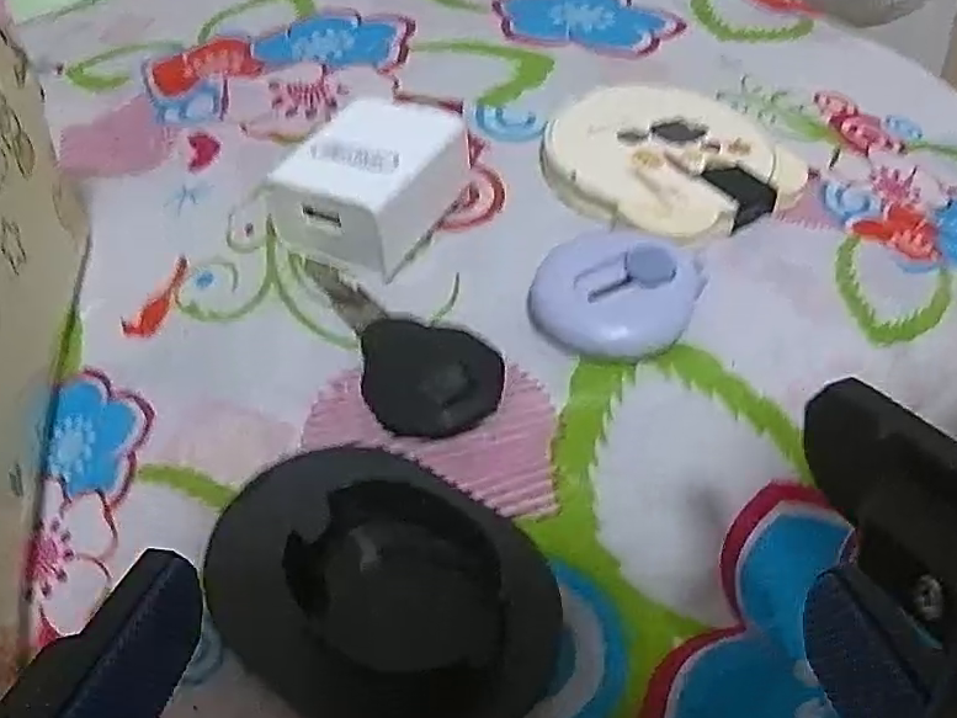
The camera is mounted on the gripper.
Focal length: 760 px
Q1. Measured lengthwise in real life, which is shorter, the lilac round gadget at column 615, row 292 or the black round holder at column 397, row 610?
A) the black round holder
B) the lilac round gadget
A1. B

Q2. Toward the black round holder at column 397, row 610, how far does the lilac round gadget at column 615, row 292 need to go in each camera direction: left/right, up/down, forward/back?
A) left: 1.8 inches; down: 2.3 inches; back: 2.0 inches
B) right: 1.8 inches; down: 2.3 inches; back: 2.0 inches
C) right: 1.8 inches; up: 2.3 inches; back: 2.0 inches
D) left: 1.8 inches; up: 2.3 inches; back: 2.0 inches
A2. A

